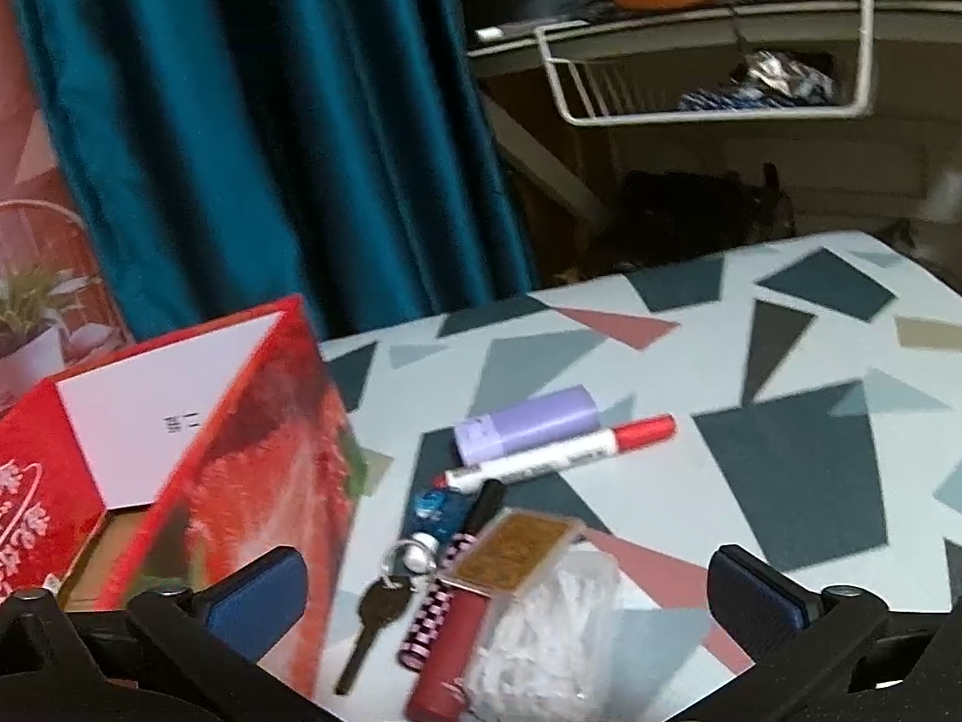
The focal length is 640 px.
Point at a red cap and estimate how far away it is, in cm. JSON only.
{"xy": [652, 430], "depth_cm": 38.6}
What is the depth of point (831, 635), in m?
0.07
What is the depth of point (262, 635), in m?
0.11
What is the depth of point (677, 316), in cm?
53.1
